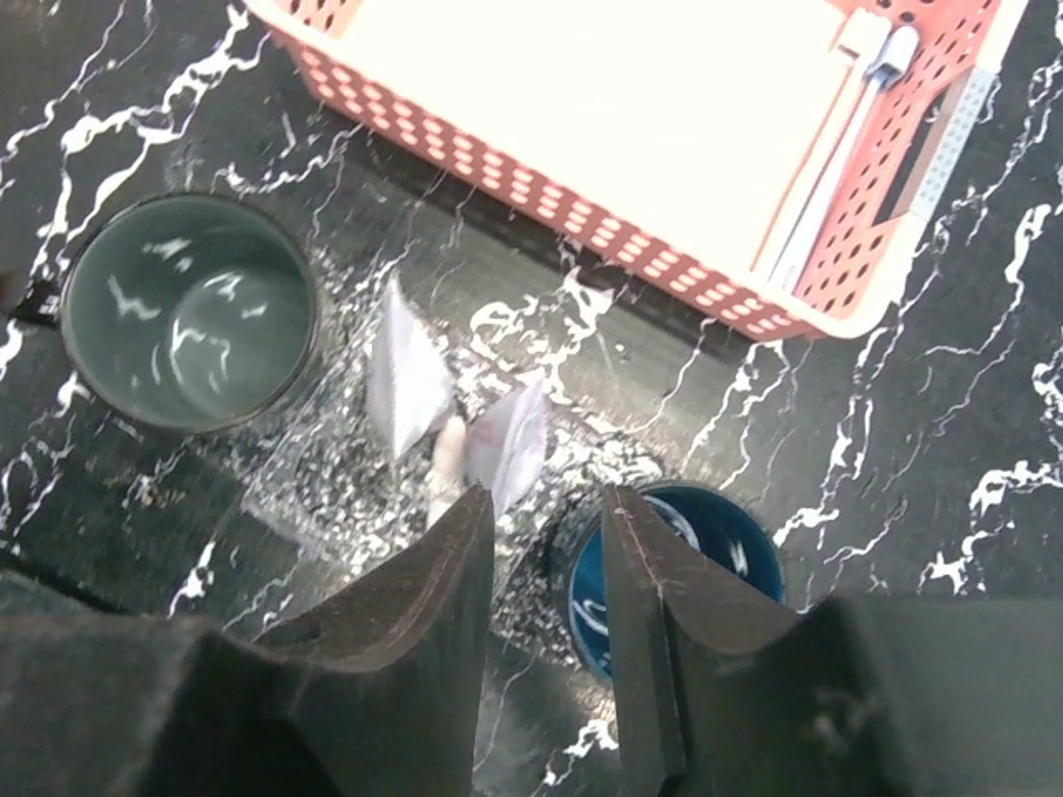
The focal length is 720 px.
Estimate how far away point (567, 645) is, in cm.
36.0
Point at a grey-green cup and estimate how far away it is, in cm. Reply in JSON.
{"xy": [181, 306], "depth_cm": 34.1}
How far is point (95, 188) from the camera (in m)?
0.344
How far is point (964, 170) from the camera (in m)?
0.407
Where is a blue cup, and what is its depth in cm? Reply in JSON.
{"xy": [720, 532], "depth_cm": 32.2}
